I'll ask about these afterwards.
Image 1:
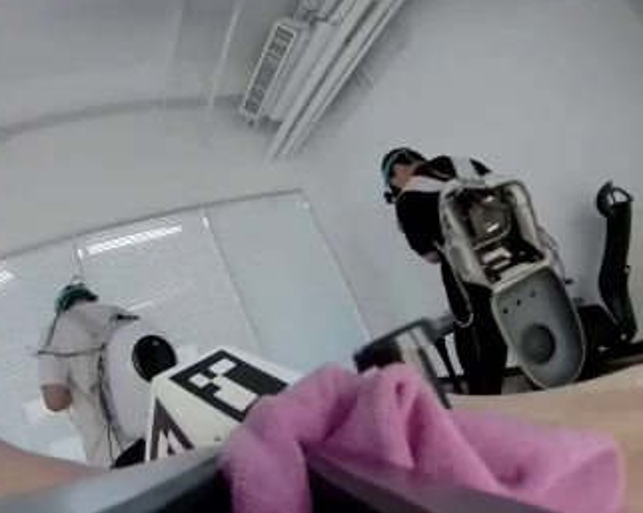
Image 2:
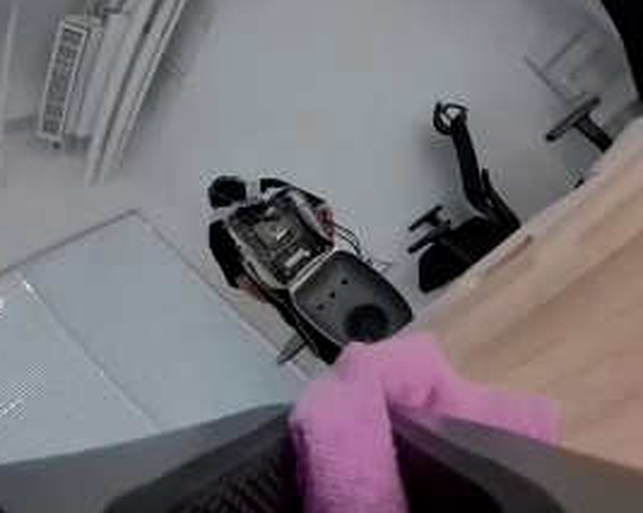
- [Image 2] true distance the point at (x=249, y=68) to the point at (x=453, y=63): 1.4 meters
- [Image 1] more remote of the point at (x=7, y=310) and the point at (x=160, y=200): the point at (x=160, y=200)
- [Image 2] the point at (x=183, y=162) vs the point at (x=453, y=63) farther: the point at (x=183, y=162)
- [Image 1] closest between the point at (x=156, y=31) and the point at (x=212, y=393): the point at (x=212, y=393)
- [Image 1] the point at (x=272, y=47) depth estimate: 2.1 meters
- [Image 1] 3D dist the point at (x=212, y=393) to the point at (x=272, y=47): 2.5 meters
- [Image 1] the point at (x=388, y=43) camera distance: 2.3 meters
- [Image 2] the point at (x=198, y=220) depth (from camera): 3.0 meters
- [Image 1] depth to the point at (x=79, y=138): 2.1 meters
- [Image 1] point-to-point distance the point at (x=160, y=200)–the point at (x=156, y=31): 1.4 meters
